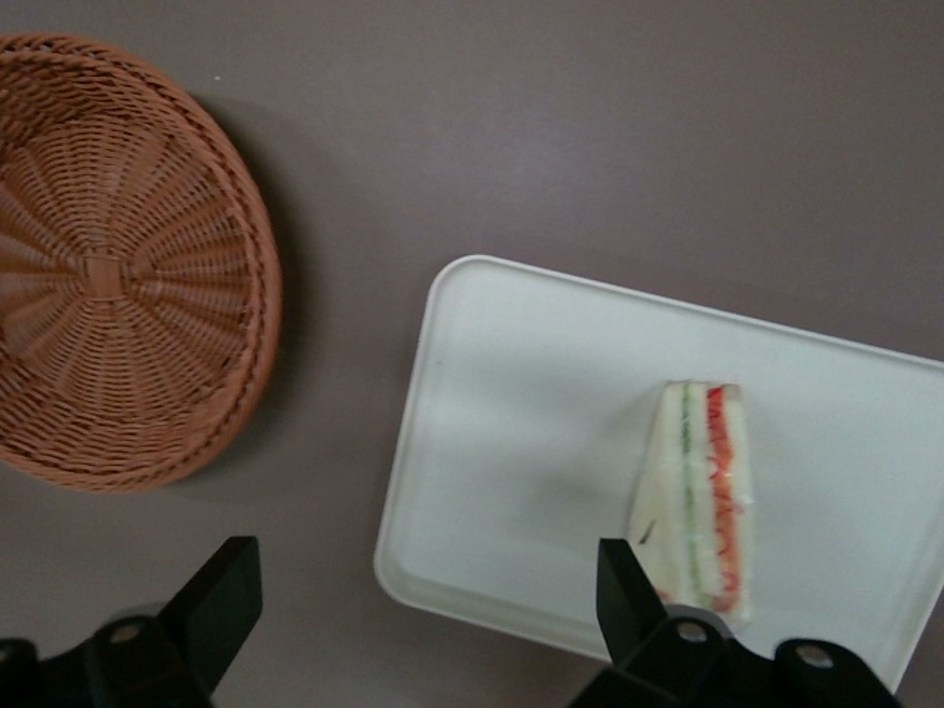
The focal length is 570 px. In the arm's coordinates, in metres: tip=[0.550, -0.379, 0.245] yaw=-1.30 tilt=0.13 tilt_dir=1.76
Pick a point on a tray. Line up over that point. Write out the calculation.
Tray: at (542, 368)
Where the gripper would land: (502, 383)
Gap right in the picture ≈ 0.027 m
Gap up in the picture ≈ 0.011 m
Picture right, in the arm's axes = (cos(yaw), sin(yaw)) = (cos(-1.30), sin(-1.30)) = (0.267, -0.964)
Picture up, in the arm's axes = (-sin(yaw), cos(yaw)) = (0.964, 0.267)
Move = gap right × picture right + gap up × picture up = 0.027 × (0.267, -0.964) + 0.011 × (0.964, 0.267) = (0.018, -0.023) m
New position = tip + move = (0.550, -0.379) + (0.018, -0.023) = (0.568, -0.402) m
Length of the move = √(0.018² + (-0.023)²) = 0.029 m
Lined up to begin with (within 0.02 m)? 0.029 ≥ 0.02, so no
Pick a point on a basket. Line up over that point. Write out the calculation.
Basket: at (142, 291)
Where the gripper would land: (502, 383)
Gap right in the picture ≈ -0.258 m
Gap up in the picture ≈ 0.066 m
Picture right, in the arm's axes = (cos(yaw), sin(yaw)) = (cos(-1.30), sin(-1.30)) = (0.267, -0.964)
Picture up, in the arm's axes = (-sin(yaw), cos(yaw)) = (0.964, 0.267)
Move = gap right × picture right + gap up × picture up = -0.258 × (0.267, -0.964) + 0.066 × (0.964, 0.267) = (-0.005, 0.266) m
New position = tip + move = (0.550, -0.379) + (-0.005, 0.266) = (0.545, -0.113) m
Length of the move = √((-0.005)² + 0.266²) = 0.266 m
Lined up to begin with (within 0.02 m)? 0.266 ≥ 0.02, so no
